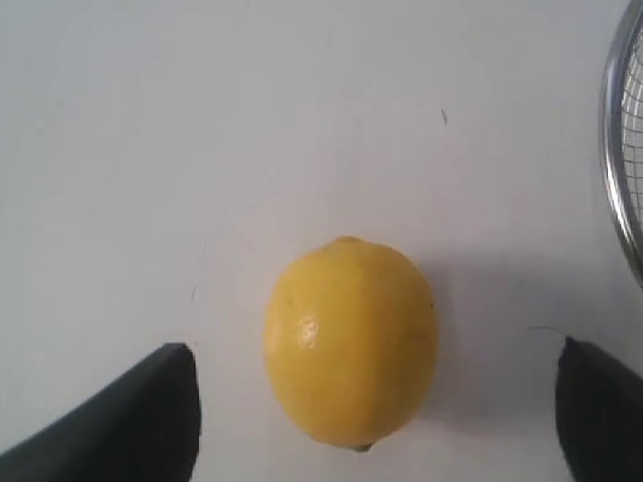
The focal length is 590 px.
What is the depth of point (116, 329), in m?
0.214
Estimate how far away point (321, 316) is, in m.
0.178
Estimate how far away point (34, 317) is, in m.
0.211
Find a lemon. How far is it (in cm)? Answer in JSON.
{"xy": [350, 316], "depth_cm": 17.6}
